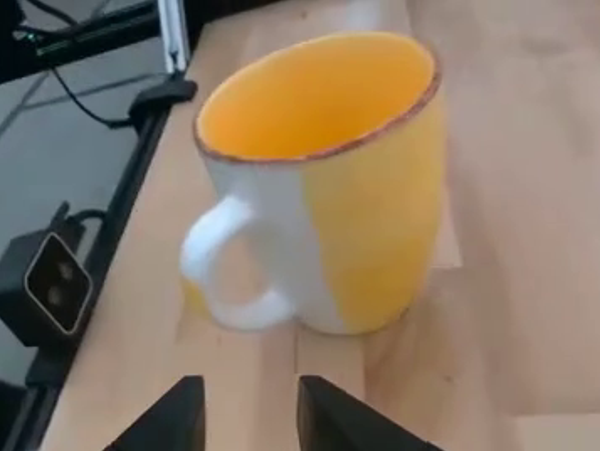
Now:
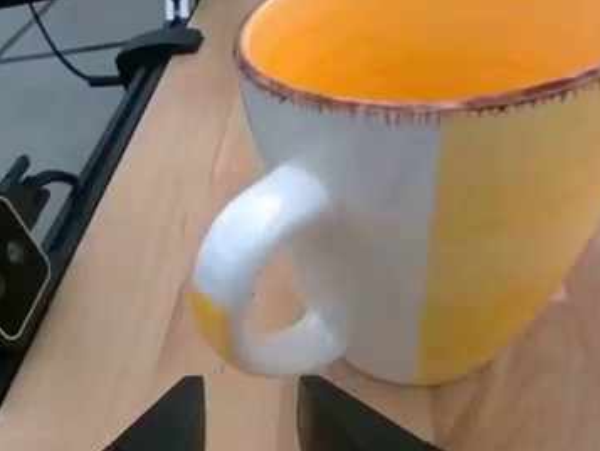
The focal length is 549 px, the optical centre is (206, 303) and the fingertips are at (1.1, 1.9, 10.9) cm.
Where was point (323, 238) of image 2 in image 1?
[259, 240]
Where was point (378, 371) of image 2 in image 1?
[323, 326]
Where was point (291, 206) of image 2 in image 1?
[230, 220]
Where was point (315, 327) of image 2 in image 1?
[274, 298]
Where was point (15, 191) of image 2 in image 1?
[62, 227]
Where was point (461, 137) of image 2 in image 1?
[314, 175]
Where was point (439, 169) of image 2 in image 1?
[305, 192]
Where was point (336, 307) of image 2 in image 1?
[278, 280]
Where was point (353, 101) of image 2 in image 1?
[251, 159]
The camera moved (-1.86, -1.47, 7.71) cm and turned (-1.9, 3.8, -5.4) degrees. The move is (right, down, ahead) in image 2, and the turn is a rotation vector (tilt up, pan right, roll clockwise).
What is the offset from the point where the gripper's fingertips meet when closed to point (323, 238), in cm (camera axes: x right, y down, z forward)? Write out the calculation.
Match in image 1: (259, 240)
Lens distortion: small
Without the rotation = (259, 240) rotated by (1.9, -3.8, 5.4) degrees = (229, 225)
Shift in x = 229 - 323 = -94 px
Pixels from centre = 229 - 206 = 23 px
Depth = (focal length · move right - pixels from centre · move ahead) / shift = (549 · (-1.86) - 23 · 7.71) / (-94) = (-1021.14 - 177.33) / (-94) = -1198.47 / (-94) = 12.7 cm
Right of the camera = (x - centre x) · depth / focal length = (323 - 206) · 12.7 / 549 = 2.7 cm
Down from the camera = (y - centre y) · depth / focal length = (238 - 303) · 12.7 / 549 = -1.5 cm
Offset = (right, down, depth) - fingertips = (2.7, -1.5, 12.7) - (1.1, 1.9, 10.9) = (1.6, -3.4, 1.8) cm
Between the fingers? no
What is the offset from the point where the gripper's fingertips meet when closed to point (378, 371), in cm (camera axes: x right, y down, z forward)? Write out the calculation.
Match in image 1: (323, 326)
Lens distortion: small
Without the rotation = (323, 326) rotated by (1.9, -3.8, 5.4) degrees = (284, 317)
Shift in x = 284 - 378 = -94 px
Pixels from centre = 284 - 206 = 78 px
Depth = (focal length · move right - pixels from centre · move ahead) / shift = (549 · (-1.86) - 78 · 7.71) / (-94) = (-1021.14 - 601.38) / (-94) = -1622.52 / (-94) = 17.3 cm
Right of the camera = (x - centre x) · depth / focal length = (378 - 206) · 17.3 / 549 = 5.4 cm
Down from the camera = (y - centre y) · depth / focal length = (371 - 303) · 17.3 / 549 = 2.1 cm
Offset = (right, down, depth) - fingertips = (5.4, 2.1, 17.3) - (1.1, 1.9, 10.9) = (4.3, 0.2, 6.4) cm
Between the fingers? no
